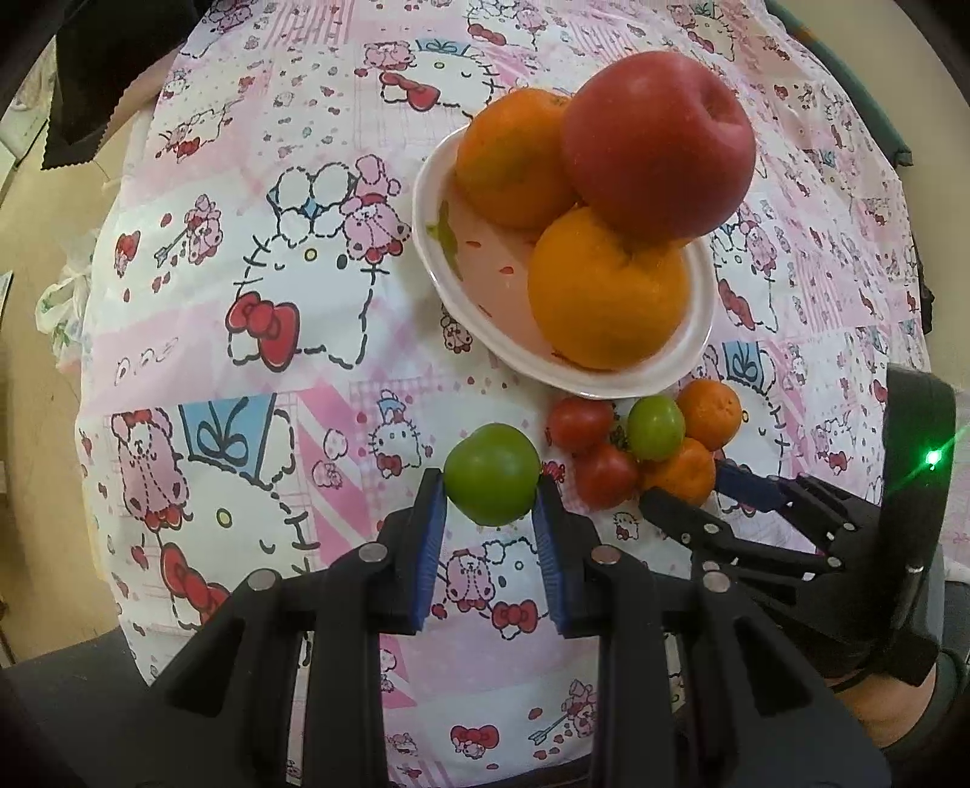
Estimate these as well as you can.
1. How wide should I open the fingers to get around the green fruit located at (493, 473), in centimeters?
3.1 cm or so.
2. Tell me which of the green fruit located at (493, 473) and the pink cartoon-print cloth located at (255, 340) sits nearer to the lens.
Going with the green fruit.
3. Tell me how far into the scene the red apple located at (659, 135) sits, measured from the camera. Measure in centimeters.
The red apple located at (659, 135) sits about 9.1 cm away.
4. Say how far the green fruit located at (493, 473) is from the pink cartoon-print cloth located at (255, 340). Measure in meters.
Close to 0.126 m.
